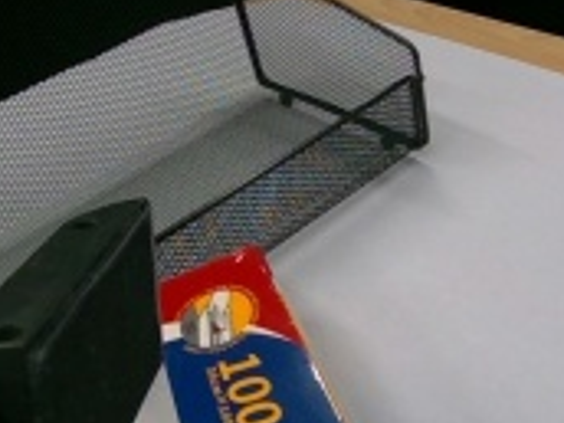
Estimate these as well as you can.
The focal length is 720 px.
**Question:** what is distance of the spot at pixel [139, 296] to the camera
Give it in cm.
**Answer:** 9.2

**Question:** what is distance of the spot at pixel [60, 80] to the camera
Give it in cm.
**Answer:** 44.6

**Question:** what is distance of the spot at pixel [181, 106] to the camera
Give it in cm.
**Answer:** 50.2

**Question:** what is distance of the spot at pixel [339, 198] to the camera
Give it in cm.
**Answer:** 40.3

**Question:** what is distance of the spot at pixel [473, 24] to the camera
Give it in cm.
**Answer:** 58.1

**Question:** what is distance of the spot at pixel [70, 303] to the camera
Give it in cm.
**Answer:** 7.3

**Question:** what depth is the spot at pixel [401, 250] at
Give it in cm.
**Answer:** 37.2

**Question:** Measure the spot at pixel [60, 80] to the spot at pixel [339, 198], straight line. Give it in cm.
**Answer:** 18.7

